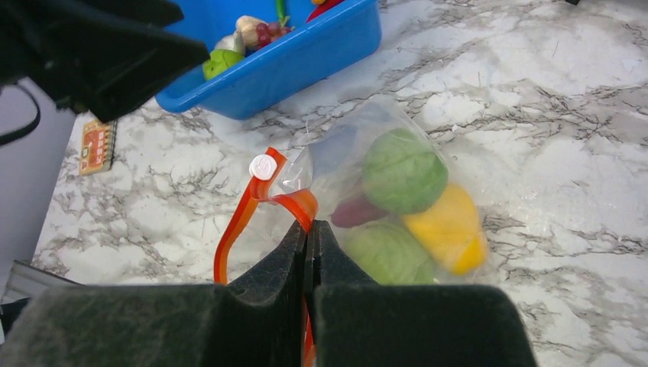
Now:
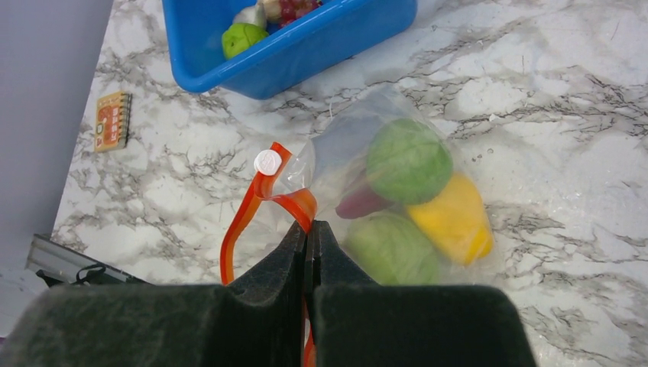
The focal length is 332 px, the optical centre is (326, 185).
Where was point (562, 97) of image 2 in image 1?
[515, 107]
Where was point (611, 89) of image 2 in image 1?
[556, 99]
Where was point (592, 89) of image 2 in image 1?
[540, 99]
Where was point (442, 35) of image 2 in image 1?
[406, 56]
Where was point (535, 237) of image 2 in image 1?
[499, 236]
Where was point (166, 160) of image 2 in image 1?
[150, 180]
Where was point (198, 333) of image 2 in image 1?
on the gripper
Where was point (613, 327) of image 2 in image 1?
[575, 318]
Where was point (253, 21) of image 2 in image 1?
[232, 47]
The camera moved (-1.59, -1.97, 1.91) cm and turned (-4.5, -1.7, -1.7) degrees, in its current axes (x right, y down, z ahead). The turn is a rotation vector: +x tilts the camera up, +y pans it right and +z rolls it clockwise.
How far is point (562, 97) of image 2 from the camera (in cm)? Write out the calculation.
Same point in image 1: (515, 107)
Lens distortion: small
With the camera's turn undone = (515, 107) rotated by (4.5, 1.7, 1.7) degrees = (535, 83)
Parallax in x = 535 − 562 = -27 px
Pixels from centre = 535 − 326 = 209 px
Depth = (focal length × move right − pixels from centre × move ahead) ÷ parallax = (332 × (-1.59) − 209 × 1.91) ÷ (-27) = (-527.88 − 399.19) ÷ (-27) = -927.07 ÷ (-27) = 34.3 cm
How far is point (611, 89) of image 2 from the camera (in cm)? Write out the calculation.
Same point in image 1: (556, 99)
Lens distortion: small
With the camera's turn undone = (556, 99) rotated by (4.5, 1.7, 1.7) degrees = (580, 76)
Parallax in x = 580 − 611 = -31 px
Pixels from centre = 580 − 326 = 254 px
Depth = (focal length × move right − pixels from centre × move ahead) ÷ parallax = (332 × (-1.59) − 254 × 1.91) ÷ (-31) = (-527.88 − 485.14) ÷ (-31) = -1013.02 ÷ (-31) = 32.7 cm
